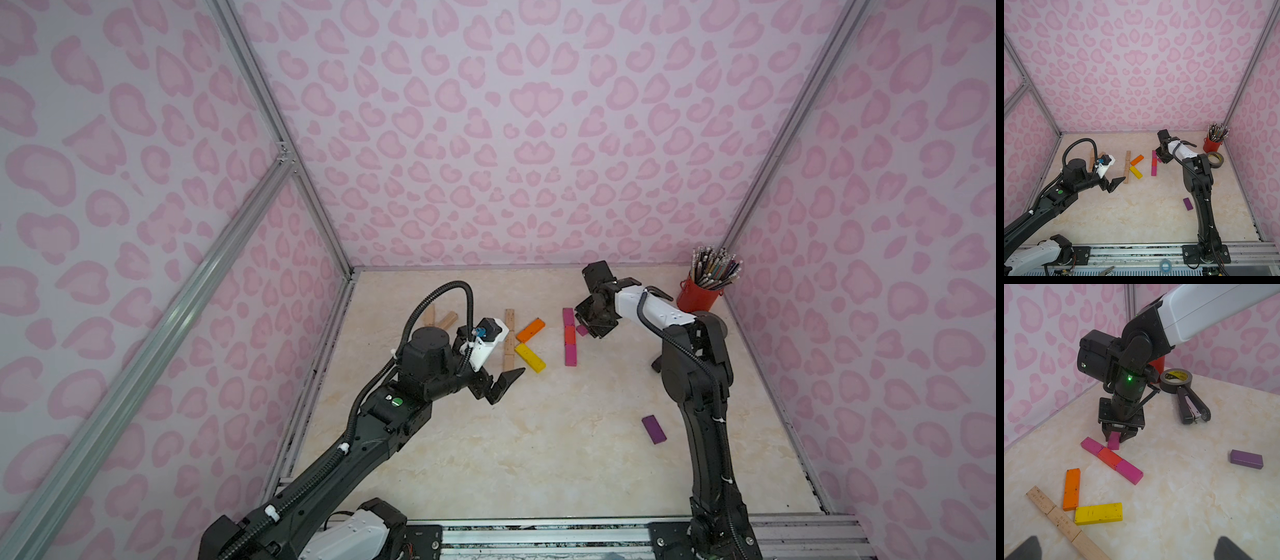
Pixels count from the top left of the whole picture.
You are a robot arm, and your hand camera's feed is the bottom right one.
how far away is the coloured stem at (1110, 458) from the camera in this shot
Give it in cm.
=> I'd estimate 42.8 cm.
how far away is the yellow block at (1098, 513) from the camera in this shot
Give it in cm.
=> I'd estimate 34.4 cm.
how far away is the purple block at (1246, 459) from the camera in this shot
Give it in cm.
=> I'd estimate 38.9 cm.
how far away is the wooden stem at (1067, 529) from the camera in this shot
Give it in cm.
=> I'd estimate 33.0 cm.
how far away is the orange block at (1071, 490) from the camera in this shot
Give it in cm.
=> I'd estimate 38.3 cm.
Left/right offset of the coloured stem at (1110, 458) with respect to the end effector, in cm?
=> Best guess: 4.2 cm left.
Left of the end effector or right of it, where's the wooden stem at (1067, 529)?
=> Easy: left.
